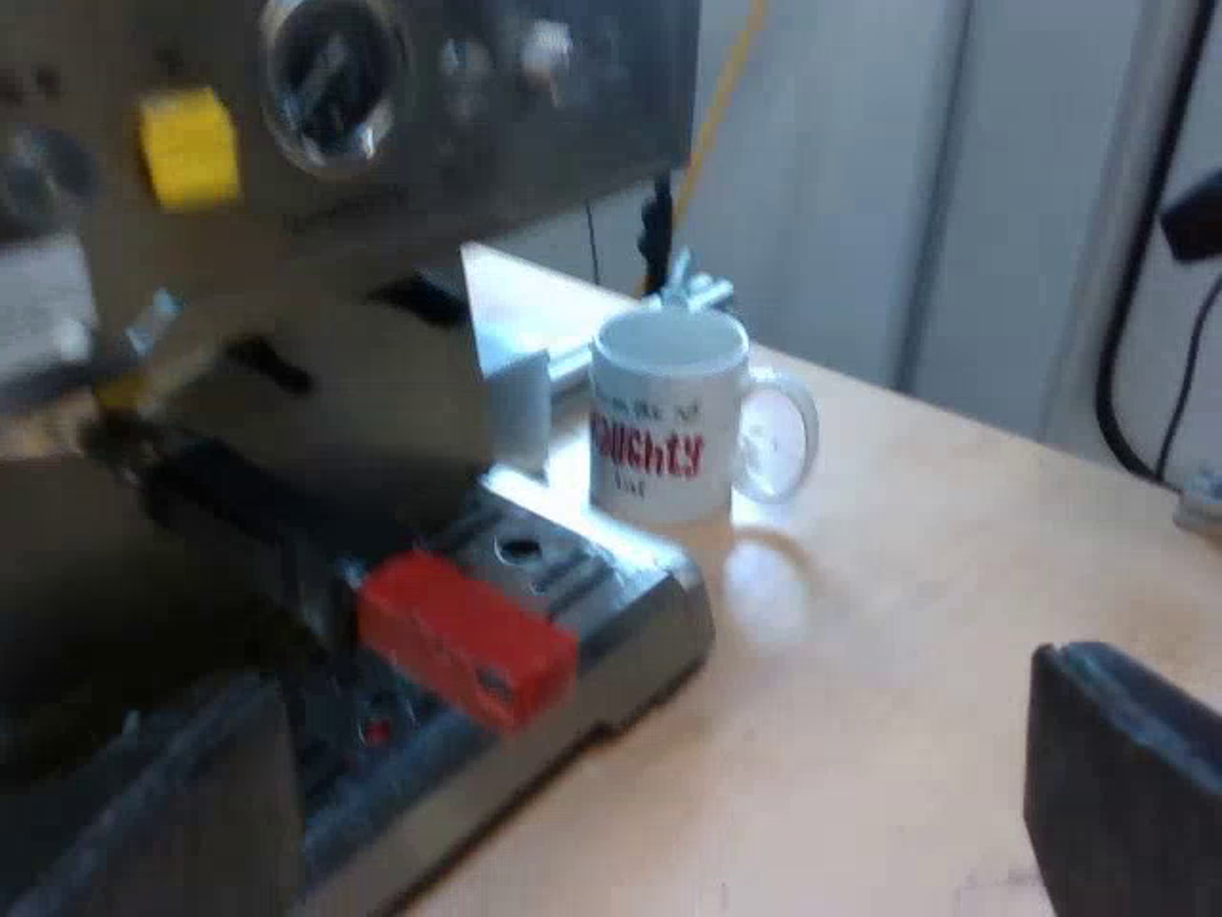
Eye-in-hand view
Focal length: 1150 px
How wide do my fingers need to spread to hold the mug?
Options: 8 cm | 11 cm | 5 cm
11 cm
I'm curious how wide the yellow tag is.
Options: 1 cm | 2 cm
2 cm
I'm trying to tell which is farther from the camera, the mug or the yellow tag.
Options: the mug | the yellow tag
the mug
